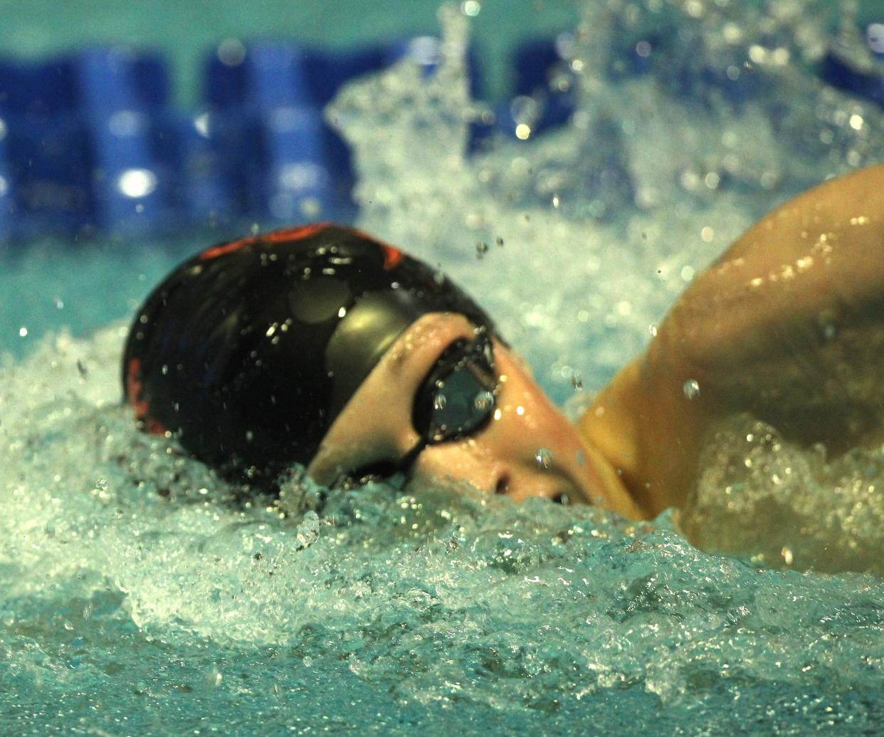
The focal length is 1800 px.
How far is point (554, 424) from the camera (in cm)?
104.6
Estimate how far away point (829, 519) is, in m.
1.032
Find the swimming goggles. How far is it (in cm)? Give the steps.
Location: (446, 402)
Edges: (367, 482), (492, 346)
Span in the image = √((492 − 367)² + (482 − 346)²) = 185 px
Physical span ≈ 10.6 cm
Depth = focal length × physical span ÷ span in the image = 1800 × 10.6 ÷ 185 = 103.1 cm
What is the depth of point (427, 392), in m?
1.027
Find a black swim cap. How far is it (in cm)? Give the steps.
Location: (274, 342)
Edges: (136, 411), (425, 265)
Span in the image = √((425 − 136)² + (411 − 265)²) = 324 px
Physical span ≈ 18.3 cm
Depth = focal length × physical span ÷ span in the image = 1800 × 18.3 ÷ 324 = 101.7 cm
